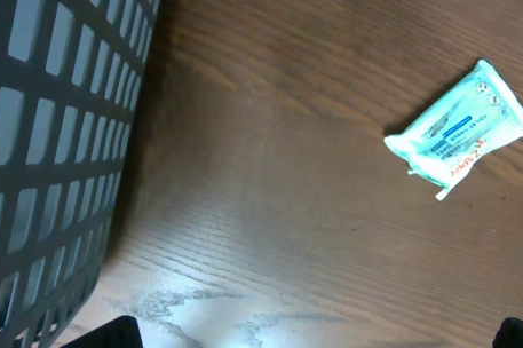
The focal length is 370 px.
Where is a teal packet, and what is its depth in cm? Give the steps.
Pixel: (476, 119)
Edge pixels: (413, 173), (512, 92)
Apparent size = √((512 - 413)² + (173 - 92)²) = 128 px
Real size ≈ 12.0 cm
Distance = focal length · real size / apparent size = 370 · 12.0 / 128 = 34.7 cm
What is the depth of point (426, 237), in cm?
38.1
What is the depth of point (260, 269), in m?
0.354
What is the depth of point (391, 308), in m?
0.383
